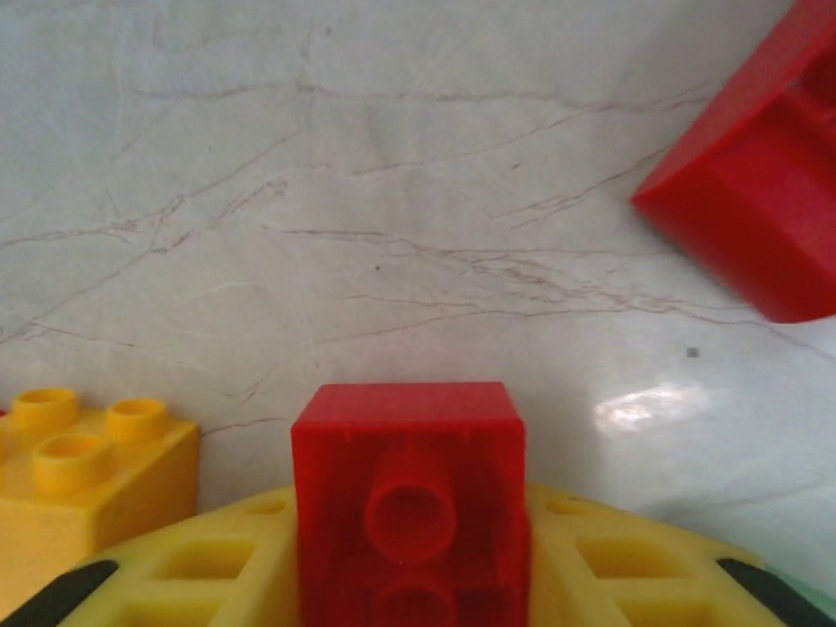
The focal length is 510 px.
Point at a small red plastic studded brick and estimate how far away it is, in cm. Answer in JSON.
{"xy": [413, 510], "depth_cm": 6.8}
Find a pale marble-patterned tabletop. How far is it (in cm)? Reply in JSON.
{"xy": [392, 195], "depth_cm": 8.7}
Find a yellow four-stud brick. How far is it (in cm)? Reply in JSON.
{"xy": [92, 463], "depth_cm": 7.4}
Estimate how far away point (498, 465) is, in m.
0.071
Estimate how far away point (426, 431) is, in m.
0.069
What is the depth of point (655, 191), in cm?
7.5
